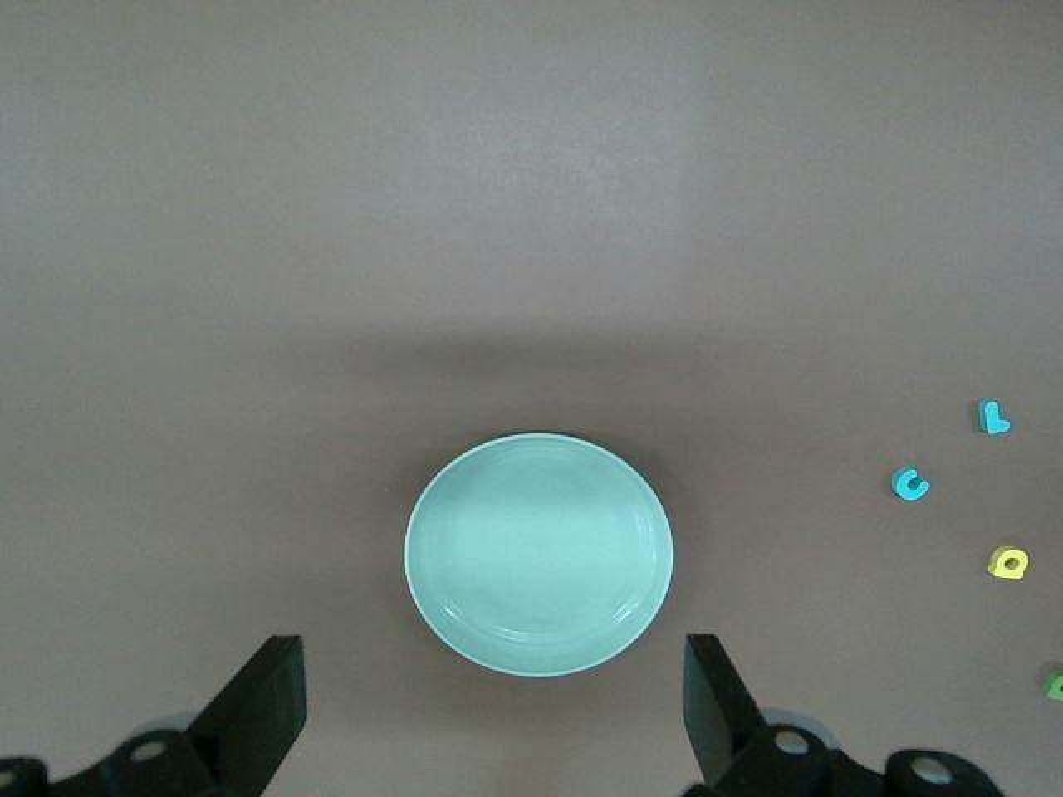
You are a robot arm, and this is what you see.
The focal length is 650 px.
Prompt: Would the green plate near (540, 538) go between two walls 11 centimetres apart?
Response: no

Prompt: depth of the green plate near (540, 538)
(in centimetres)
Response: roughly 49.4 centimetres

